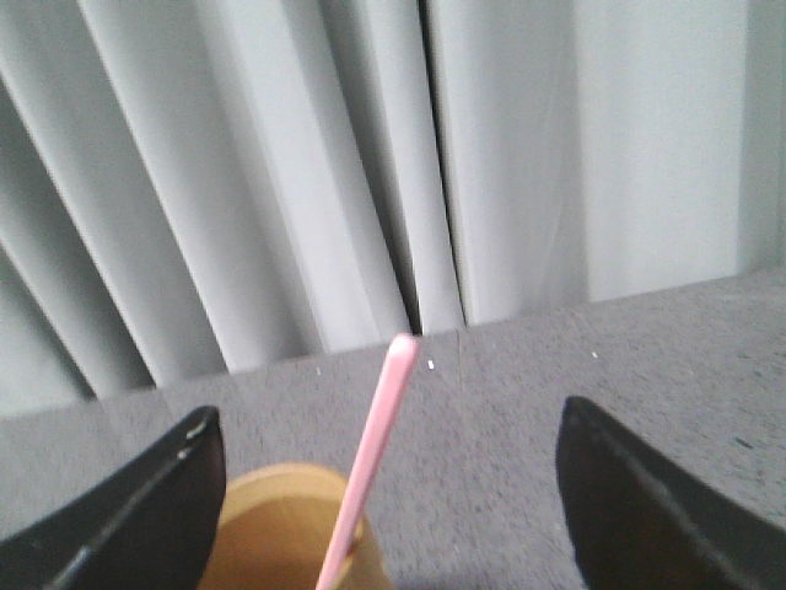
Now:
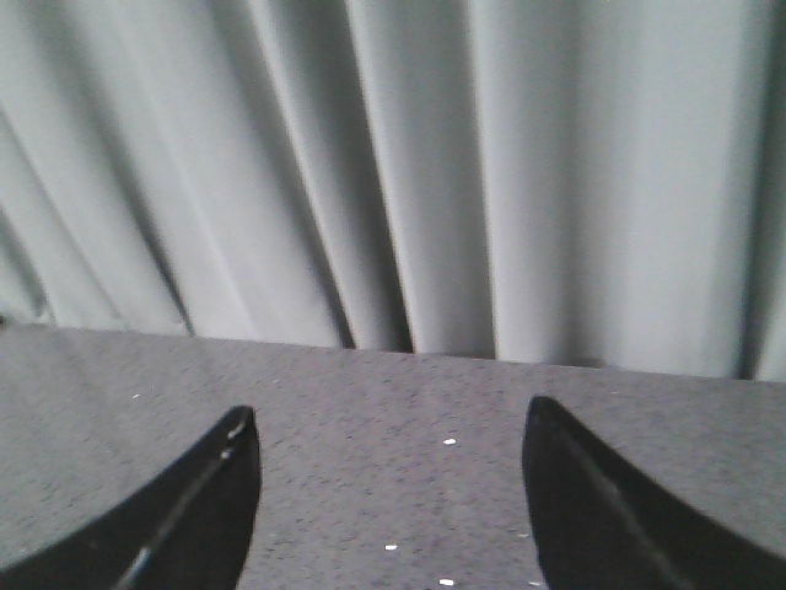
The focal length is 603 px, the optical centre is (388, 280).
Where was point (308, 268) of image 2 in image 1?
[33, 328]
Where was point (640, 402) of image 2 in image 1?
[331, 376]
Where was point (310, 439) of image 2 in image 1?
[40, 483]
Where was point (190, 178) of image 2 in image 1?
out of view
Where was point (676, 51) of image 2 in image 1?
[278, 95]
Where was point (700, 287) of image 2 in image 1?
[355, 274]
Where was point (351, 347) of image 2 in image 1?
[94, 399]
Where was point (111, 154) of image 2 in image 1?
out of view
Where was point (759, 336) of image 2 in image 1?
[414, 306]
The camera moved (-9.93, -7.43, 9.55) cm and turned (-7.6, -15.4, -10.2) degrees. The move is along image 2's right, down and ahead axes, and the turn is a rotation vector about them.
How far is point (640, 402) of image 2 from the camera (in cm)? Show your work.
In image 1: (331, 376)
Lens distortion: small
Corrected for the turn = (331, 376) rotated by (7.6, 15.4, 10.2) degrees = (484, 299)
Shift in x = 484 - 640 = -156 px
Pixels from centre = 484 - 388 = 96 px
Depth = (focal length * move right - pixels from centre * move ahead) / shift = (603 * (-9.93) - 96 * 9.55) / (-156) = (-5987.79 - 916.8) / (-156) = -6904.59 / (-156) = 44.3 cm
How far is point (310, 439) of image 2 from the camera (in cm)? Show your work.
In image 1: (40, 483)
Lens distortion: small
Corrected for the turn = (40, 483) rotated by (7.6, 15.4, 10.2) degrees = (218, 338)
Shift in y = 338 - 439 = -101 px
Pixels from centre = 338 - 280 = 58 px
Depth = (focal length * move down - pixels from centre * move ahead) / shift = (603 * (-7.43) - 58 * 9.55) / (-101) = (-4480.29 - 553.9) / (-101) = -5034.19 / (-101) = 49.8 cm
